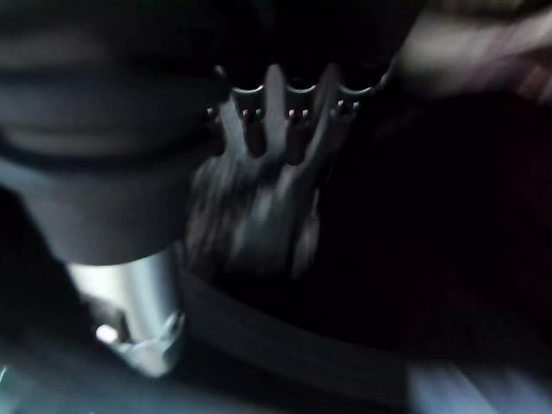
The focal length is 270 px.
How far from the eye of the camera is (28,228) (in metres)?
0.118

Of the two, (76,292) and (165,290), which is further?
(76,292)

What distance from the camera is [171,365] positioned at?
0.089 m

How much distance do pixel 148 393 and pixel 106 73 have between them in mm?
120

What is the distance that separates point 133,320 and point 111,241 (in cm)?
2.7

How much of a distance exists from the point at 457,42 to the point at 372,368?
0.171m

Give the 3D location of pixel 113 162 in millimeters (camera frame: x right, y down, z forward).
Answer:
(-29, -11, 52)

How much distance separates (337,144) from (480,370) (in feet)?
0.363

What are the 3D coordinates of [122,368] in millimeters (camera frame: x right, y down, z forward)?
(-58, 62, 114)

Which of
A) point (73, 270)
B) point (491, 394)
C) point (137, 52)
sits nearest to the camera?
point (137, 52)

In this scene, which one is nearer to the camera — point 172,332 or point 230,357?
point 172,332

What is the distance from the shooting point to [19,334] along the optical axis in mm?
106

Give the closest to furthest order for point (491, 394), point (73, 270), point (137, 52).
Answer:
1. point (137, 52)
2. point (73, 270)
3. point (491, 394)

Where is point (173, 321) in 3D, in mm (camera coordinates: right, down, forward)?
(-27, 31, 83)

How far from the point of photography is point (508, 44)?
144 millimetres

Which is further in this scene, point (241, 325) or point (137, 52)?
point (241, 325)

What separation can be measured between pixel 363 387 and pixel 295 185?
0.328 feet

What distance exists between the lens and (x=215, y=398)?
116 mm

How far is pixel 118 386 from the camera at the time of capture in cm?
11.1

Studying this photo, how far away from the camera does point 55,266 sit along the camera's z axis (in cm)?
12.2

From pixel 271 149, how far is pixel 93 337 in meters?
0.120

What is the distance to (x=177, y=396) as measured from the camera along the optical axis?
0.375 ft

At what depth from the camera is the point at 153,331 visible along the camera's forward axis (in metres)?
0.079
